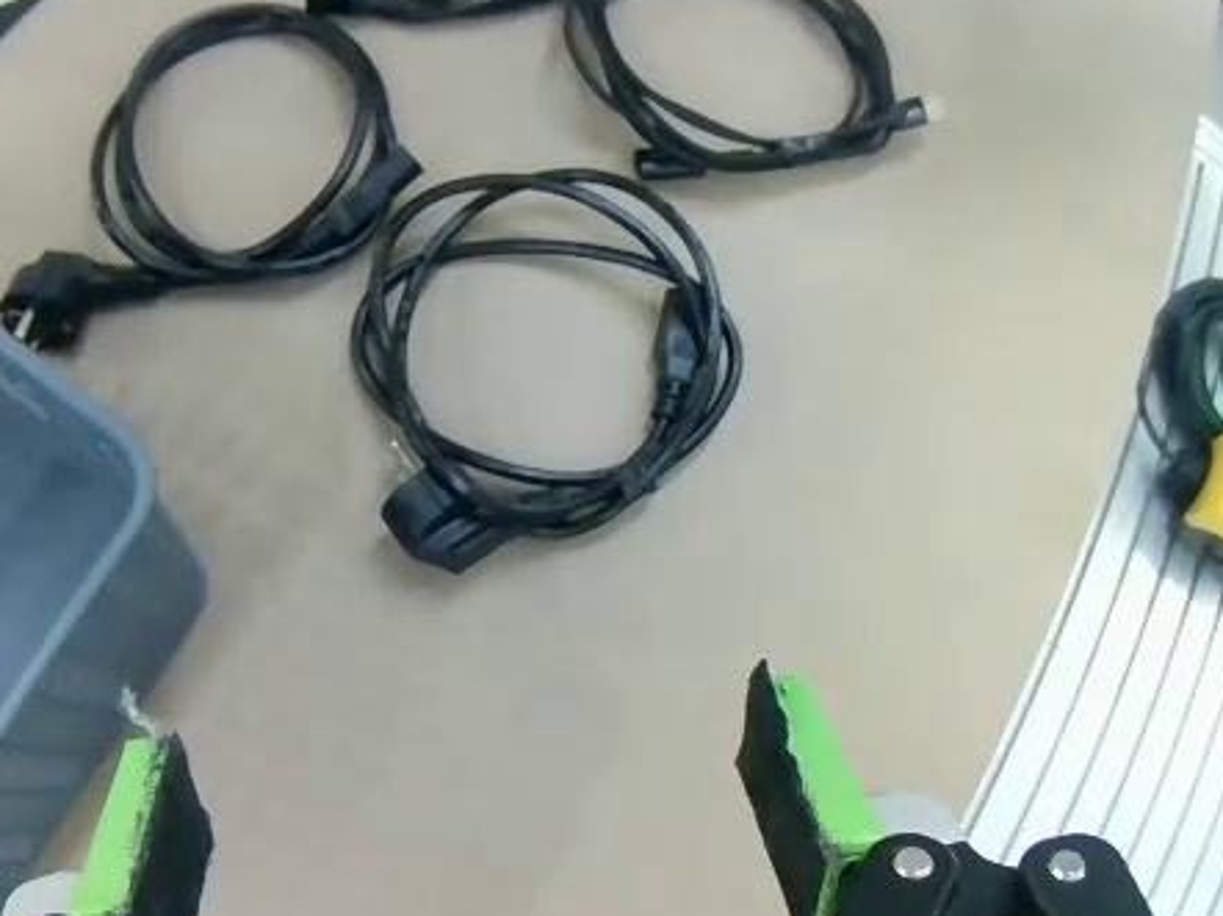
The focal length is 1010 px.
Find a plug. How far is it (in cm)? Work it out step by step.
Pixel: (435, 524)
Endpoints: (393, 490), (478, 560)
Span in pixels = √((478 − 393)² + (560 − 490)²) = 110 px
Physical span ≈ 4.2 cm
Depth = focal length × physical span ÷ span in pixels = 1010 × 4.2 ÷ 110 = 38.6 cm
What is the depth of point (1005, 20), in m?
0.507
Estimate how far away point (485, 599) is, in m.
0.391
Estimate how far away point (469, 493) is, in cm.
37.1
